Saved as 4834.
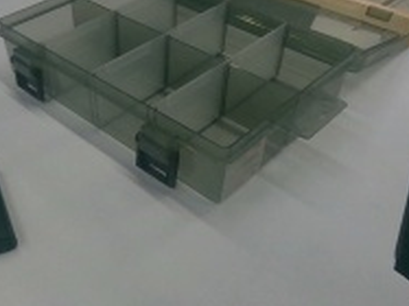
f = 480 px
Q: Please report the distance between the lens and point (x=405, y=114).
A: 0.328 m.
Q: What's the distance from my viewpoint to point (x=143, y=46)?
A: 0.294 m.
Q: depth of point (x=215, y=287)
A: 0.216 m.
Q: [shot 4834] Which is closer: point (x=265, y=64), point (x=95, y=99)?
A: Point (x=95, y=99).
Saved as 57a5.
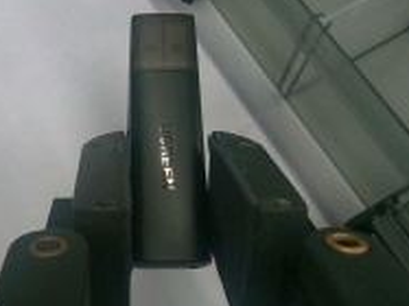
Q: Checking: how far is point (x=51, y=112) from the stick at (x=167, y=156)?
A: 0.074 m.
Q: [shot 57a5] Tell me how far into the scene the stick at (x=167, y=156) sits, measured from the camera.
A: 0.098 m.
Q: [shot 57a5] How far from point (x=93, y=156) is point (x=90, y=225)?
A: 0.020 m.
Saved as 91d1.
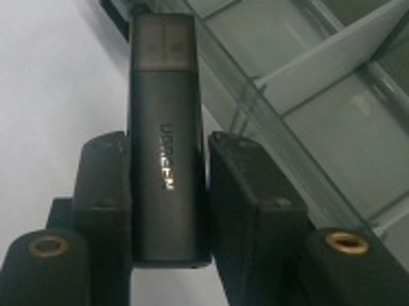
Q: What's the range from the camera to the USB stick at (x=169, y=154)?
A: 0.100 m.
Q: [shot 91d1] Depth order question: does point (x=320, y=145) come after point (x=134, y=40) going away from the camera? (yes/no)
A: Yes.
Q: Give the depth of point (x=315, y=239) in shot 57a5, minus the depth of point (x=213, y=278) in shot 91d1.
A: -0.076 m.
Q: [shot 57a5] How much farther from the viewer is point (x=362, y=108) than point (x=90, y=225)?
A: 0.055 m.
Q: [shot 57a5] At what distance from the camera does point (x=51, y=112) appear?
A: 0.156 m.
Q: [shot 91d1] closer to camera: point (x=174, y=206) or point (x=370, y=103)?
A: Point (x=174, y=206).
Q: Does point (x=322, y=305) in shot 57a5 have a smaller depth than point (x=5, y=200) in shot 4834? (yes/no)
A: Yes.
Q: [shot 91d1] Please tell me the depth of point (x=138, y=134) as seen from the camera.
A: 0.102 m.
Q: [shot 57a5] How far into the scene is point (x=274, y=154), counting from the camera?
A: 0.160 m.
